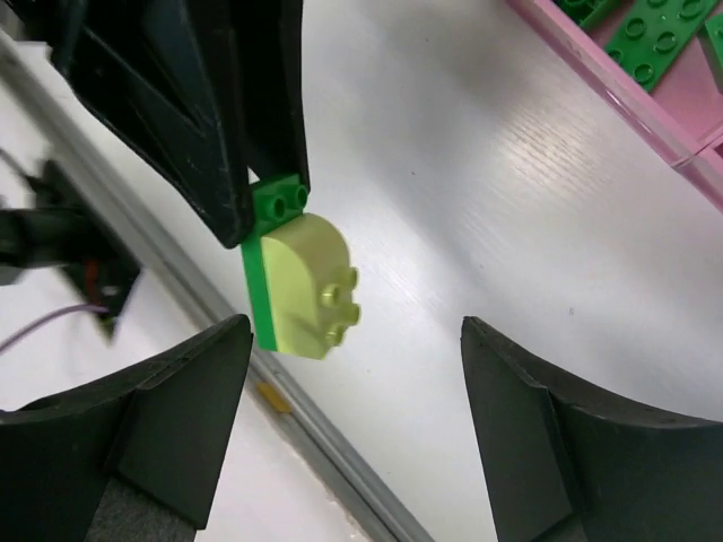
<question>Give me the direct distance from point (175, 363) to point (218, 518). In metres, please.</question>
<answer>0.428 metres</answer>
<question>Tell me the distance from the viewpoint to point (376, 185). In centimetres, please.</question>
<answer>31.2 centimetres</answer>
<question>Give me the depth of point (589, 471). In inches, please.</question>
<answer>2.4 inches</answer>
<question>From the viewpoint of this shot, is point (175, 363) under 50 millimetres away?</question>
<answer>no</answer>
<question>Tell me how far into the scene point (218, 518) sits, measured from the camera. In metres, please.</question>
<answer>0.442 metres</answer>
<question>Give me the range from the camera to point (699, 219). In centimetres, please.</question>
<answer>22.6 centimetres</answer>
